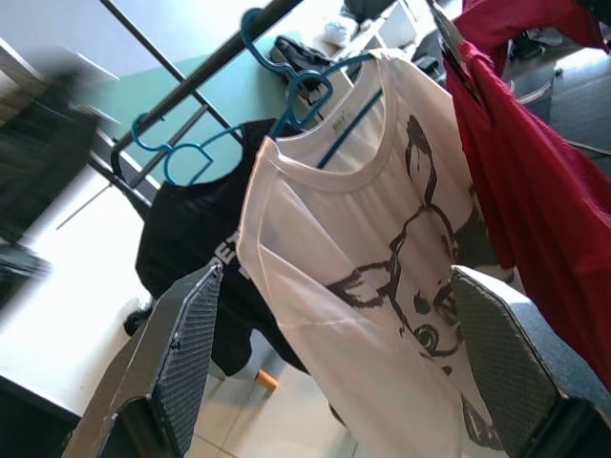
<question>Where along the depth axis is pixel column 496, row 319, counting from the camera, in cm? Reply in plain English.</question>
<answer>The distance from the camera to pixel column 496, row 319 is 8.6 cm.</answer>
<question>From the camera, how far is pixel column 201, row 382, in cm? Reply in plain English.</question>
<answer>In camera coordinates, pixel column 201, row 382 has a depth of 9.0 cm.</answer>
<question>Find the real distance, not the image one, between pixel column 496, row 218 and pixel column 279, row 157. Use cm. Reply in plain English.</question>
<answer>A string stretched from pixel column 496, row 218 to pixel column 279, row 157 would measure 21.5 cm.</answer>
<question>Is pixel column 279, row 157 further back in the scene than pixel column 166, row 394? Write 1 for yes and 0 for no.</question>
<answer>1</answer>
